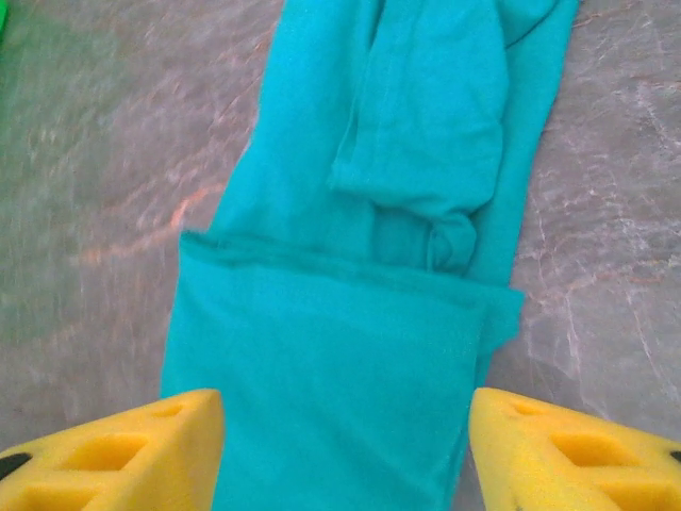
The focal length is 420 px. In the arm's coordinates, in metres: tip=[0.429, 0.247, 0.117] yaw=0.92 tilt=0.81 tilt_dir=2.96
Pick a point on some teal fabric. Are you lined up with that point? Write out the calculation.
Teal fabric: pixel (346, 306)
Where the gripper would land if it went straight down: (435, 385)
Offset right in the image ≈ -0.036 m
Offset up in the image ≈ 0.032 m
Image right, in the arm's axes = (cos(yaw), sin(yaw)) = (cos(0.92), sin(0.92)) = (0.606, 0.796)
Image up, in the arm's axes = (-sin(yaw), cos(yaw)) = (-0.796, 0.606)
Move = offset right × image right + offset up × image up = -0.036 × (0.606, 0.796) + 0.032 × (-0.796, 0.606) = (-0.047, -0.009) m
Goal = tip + move = (0.429, 0.247) + (-0.047, -0.009) = (0.382, 0.238) m
Length of the move = √((-0.047)² + (-0.009)²) = 0.048 m
Lined up (within 0.02 m)? 0.048 ≥ 0.02, so no
